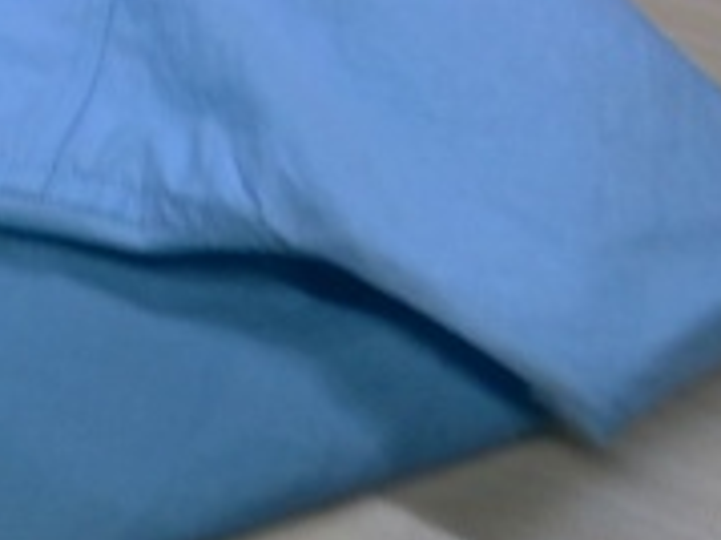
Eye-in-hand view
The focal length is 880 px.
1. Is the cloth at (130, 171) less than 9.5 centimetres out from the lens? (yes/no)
no
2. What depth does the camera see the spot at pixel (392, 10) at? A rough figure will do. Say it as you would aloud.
nineteen centimetres
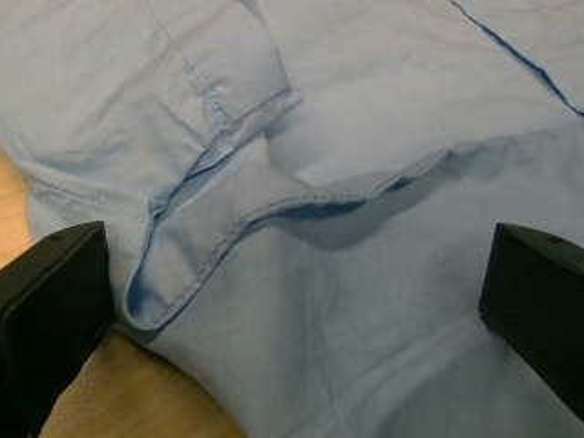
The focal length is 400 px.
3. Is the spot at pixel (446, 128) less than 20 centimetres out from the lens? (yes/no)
yes
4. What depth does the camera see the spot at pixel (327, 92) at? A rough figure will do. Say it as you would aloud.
fourteen centimetres
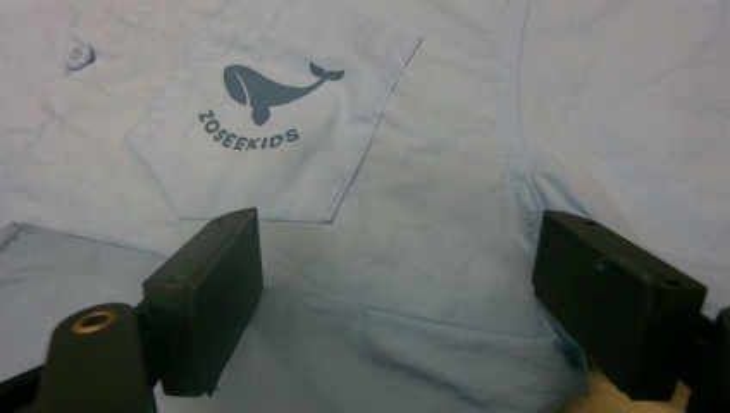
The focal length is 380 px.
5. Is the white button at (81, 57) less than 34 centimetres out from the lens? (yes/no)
yes
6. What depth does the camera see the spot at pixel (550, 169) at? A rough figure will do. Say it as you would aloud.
eleven centimetres
